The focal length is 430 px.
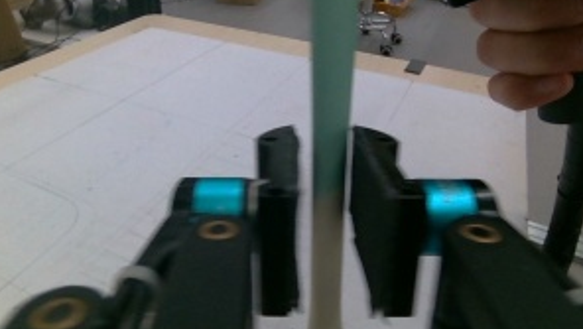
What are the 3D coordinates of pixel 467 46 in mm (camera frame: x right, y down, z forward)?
(982, -662, 2374)

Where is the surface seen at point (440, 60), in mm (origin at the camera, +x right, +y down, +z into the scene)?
(765, -540, 2197)

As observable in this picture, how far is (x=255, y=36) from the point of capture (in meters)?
0.592

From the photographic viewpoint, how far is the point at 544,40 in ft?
0.532

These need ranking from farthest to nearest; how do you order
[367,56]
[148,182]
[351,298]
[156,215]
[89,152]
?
[367,56], [89,152], [148,182], [156,215], [351,298]

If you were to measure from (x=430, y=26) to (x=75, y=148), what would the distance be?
8.674 ft

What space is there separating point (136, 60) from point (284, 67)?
7.04 inches

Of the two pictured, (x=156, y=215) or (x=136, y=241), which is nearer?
(x=136, y=241)

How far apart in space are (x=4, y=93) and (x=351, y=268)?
393 millimetres

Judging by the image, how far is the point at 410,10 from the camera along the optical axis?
2.881 m

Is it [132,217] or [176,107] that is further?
[176,107]

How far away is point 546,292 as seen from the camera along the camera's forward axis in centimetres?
5.4

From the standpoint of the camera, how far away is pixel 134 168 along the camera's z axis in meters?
0.335

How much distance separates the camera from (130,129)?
15.01 inches

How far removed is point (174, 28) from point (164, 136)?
306 millimetres

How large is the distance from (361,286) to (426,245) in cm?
18.9

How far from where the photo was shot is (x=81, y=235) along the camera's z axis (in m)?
0.276

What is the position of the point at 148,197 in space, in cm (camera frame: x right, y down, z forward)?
(-10.3, 2.4, 30.8)

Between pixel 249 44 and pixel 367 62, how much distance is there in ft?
0.521

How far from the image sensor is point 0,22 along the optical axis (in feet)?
6.191

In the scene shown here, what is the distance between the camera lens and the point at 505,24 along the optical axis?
6.46 inches

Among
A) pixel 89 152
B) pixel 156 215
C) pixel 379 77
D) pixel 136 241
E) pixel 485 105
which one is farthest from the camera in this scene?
pixel 379 77
